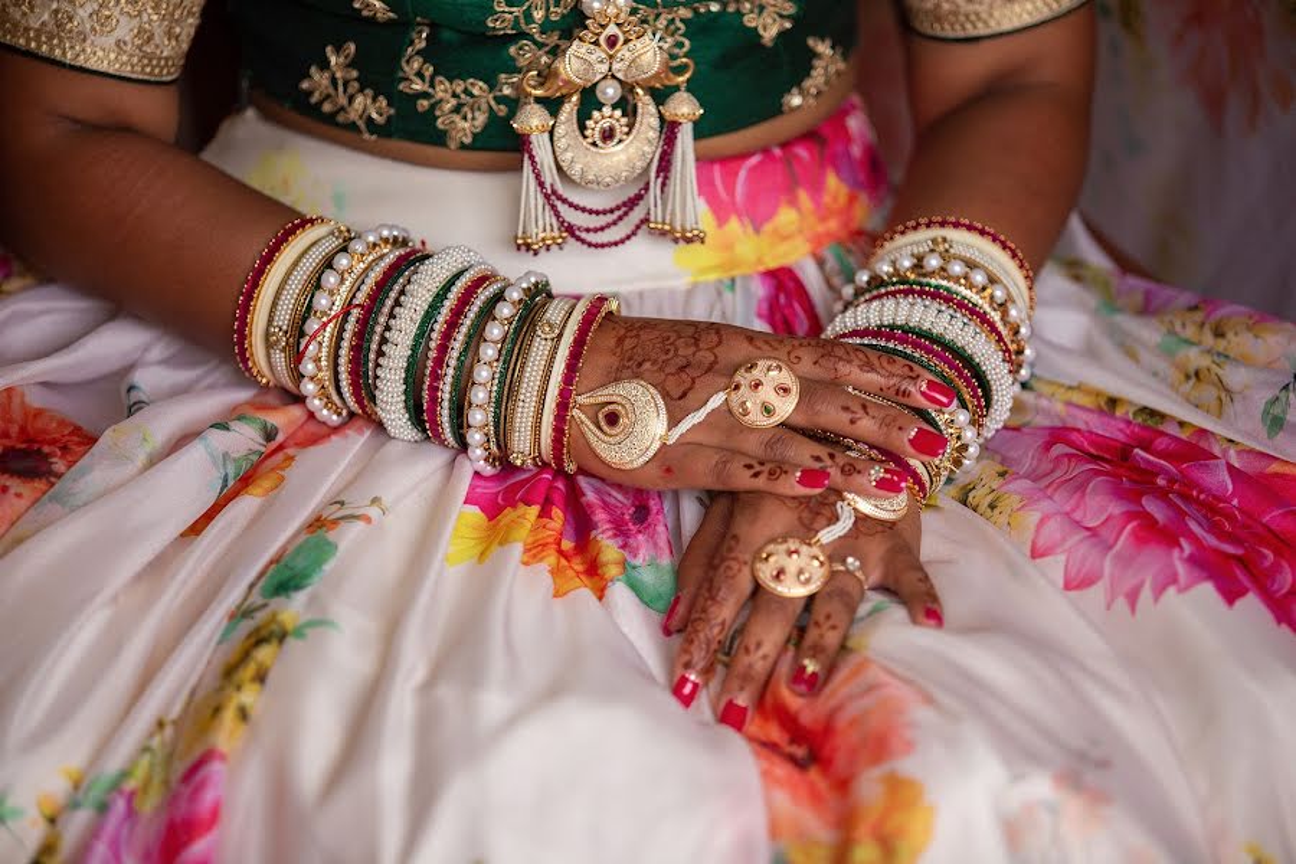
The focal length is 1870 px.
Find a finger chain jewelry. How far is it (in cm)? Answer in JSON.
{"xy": [650, 421], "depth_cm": 70.5}
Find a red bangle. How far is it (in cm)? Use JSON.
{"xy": [573, 376], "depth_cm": 71.3}
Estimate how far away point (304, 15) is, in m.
0.796
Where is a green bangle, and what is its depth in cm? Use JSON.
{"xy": [419, 352], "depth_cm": 72.5}
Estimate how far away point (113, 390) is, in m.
0.796
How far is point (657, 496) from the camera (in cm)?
73.8
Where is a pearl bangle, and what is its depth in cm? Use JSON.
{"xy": [329, 318], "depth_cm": 73.1}
